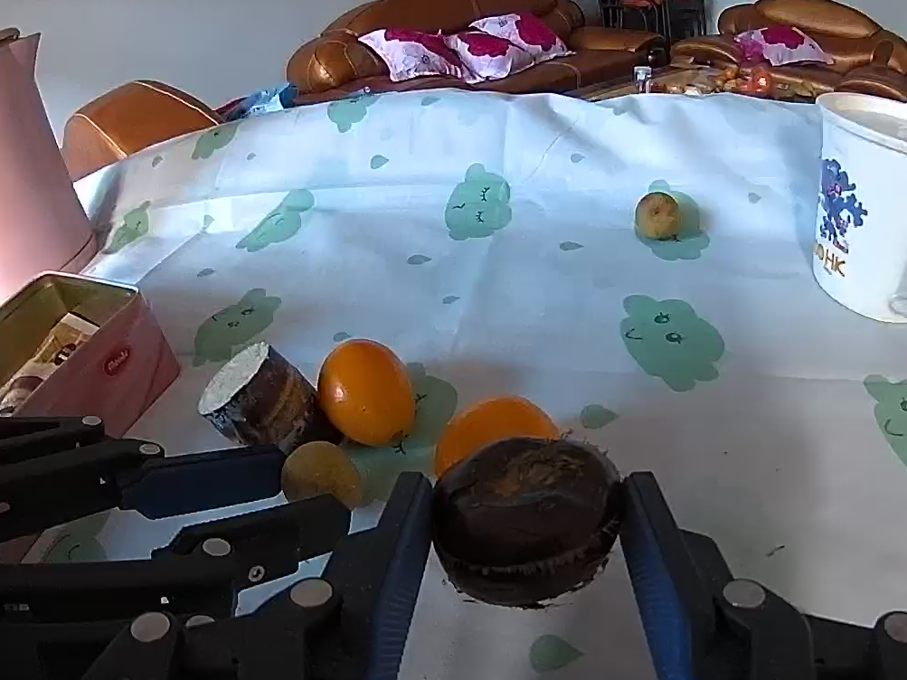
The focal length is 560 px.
### Judging by the image, how wide do you think the small orange located at [367, 396] is?
3.3 centimetres

### For this image, determine the depth of the small orange located at [367, 396].
18.5 centimetres

